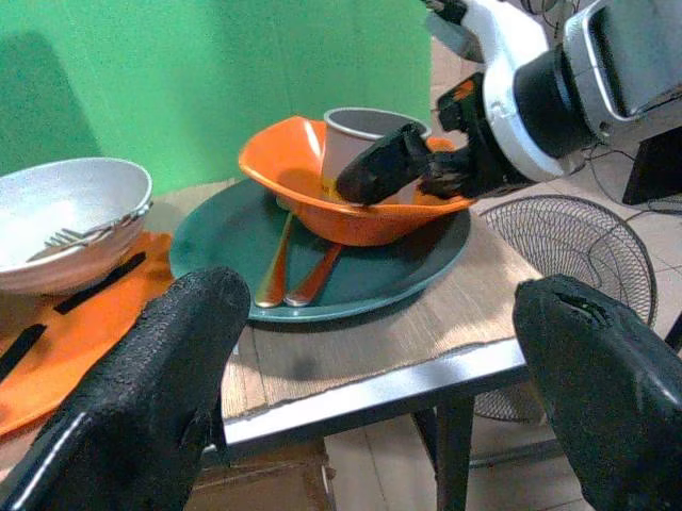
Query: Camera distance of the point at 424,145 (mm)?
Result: 222mm
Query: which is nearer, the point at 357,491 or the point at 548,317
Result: the point at 548,317
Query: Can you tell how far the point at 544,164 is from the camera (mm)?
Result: 195mm
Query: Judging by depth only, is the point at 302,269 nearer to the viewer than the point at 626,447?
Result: no
